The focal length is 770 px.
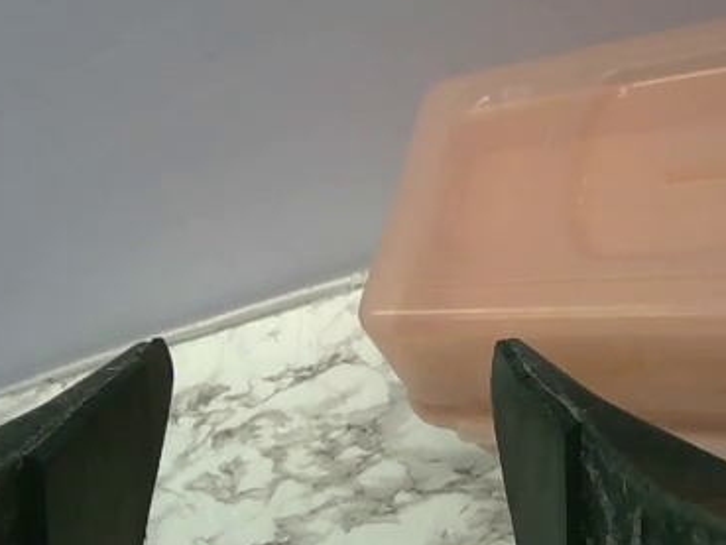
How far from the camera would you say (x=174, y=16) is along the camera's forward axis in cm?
54.8

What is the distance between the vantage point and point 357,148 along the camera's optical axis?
2.091 ft

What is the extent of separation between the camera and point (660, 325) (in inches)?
13.33

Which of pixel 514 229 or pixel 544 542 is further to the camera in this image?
pixel 514 229

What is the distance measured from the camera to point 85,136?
0.64 metres

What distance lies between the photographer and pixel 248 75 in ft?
1.92

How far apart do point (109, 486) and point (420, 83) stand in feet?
1.67

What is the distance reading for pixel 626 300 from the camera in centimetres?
34.9

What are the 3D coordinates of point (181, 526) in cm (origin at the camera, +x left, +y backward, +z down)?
(16.1, -69.0, 22.6)

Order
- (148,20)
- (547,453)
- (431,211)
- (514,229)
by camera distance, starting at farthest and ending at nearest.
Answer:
(148,20) > (431,211) > (514,229) > (547,453)

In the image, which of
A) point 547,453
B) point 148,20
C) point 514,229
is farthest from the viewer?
point 148,20

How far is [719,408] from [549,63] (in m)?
0.21

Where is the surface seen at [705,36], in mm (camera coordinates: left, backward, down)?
(-182, -407, -126)

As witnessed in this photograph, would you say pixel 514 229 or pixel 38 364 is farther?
pixel 38 364

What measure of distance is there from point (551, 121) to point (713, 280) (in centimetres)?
13.9

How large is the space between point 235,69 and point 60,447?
519 mm

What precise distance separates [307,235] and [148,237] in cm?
15.4

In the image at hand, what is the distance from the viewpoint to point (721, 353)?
1.096ft

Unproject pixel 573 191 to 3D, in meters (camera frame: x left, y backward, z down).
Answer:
(-0.108, -0.397, -0.042)

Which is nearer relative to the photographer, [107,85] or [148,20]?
[148,20]

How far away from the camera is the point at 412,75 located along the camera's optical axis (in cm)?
58.1

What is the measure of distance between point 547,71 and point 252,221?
343 millimetres

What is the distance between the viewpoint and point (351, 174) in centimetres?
66.0
